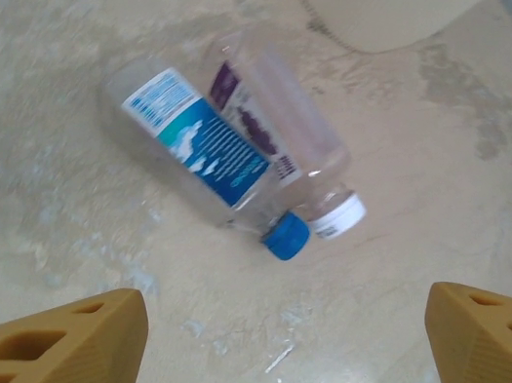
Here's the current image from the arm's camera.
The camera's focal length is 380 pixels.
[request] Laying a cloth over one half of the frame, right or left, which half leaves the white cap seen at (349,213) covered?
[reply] right
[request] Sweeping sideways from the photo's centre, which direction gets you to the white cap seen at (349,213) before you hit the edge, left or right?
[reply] right
